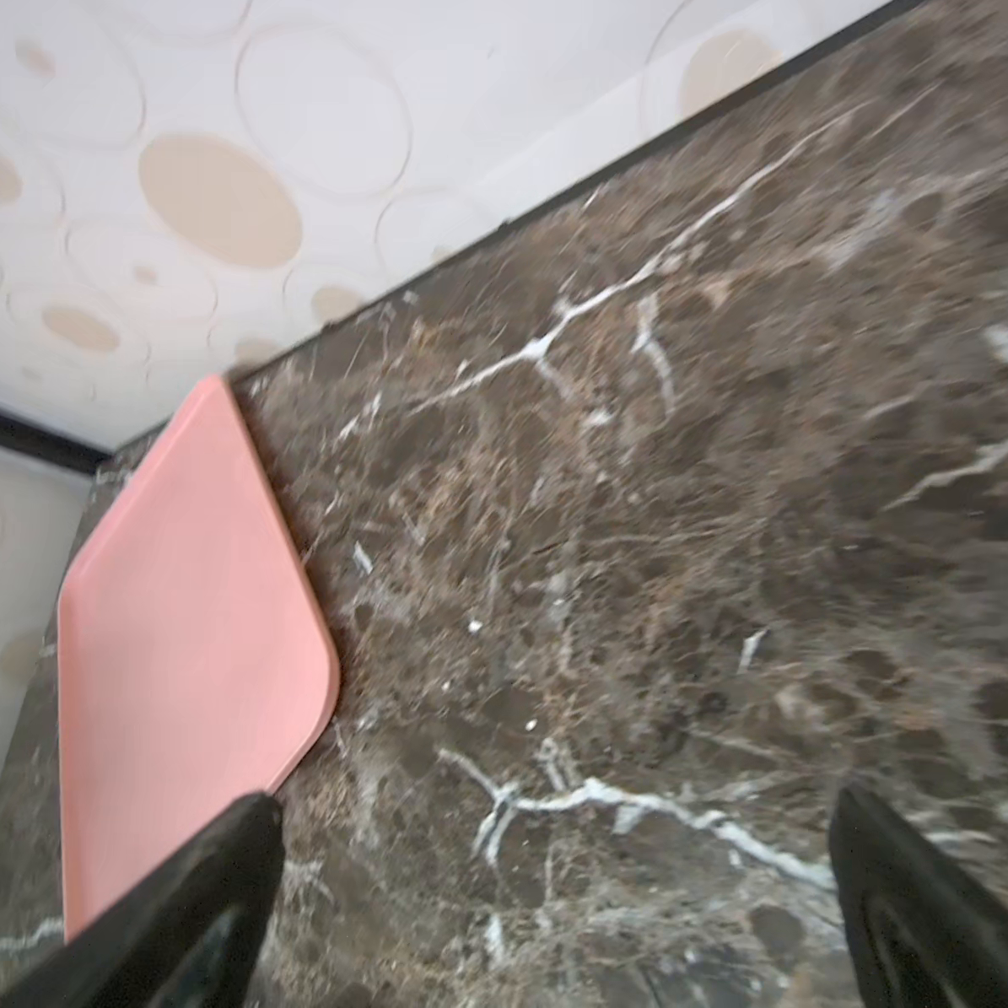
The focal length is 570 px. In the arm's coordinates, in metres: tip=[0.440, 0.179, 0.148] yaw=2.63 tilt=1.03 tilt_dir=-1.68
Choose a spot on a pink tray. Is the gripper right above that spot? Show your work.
Pink tray: pixel (197, 654)
Going straight down, the gripper lands at: (756, 797)
Offset right in the image ≈ -0.386 m
Offset up in the image ≈ 0.086 m
Image right, in the arm's axes = (cos(yaw), sin(yaw)) = (cos(2.63), sin(2.63)) = (-0.872, 0.490)
Image up, in the arm's axes = (-sin(yaw), cos(yaw)) = (-0.490, -0.872)
Move = offset right * image right + offset up * image up = -0.386 * (-0.872, 0.490) + 0.086 * (-0.490, -0.872) = (0.294, -0.264) m
Goal = tip + move = (0.440, 0.179) + (0.294, -0.264) = (0.734, -0.085) m
Length of the move = sqrt(0.294^2 + (-0.264)^2) = 0.395 m
Lined up (within 0.02 m)? 0.395 >= 0.02, so no
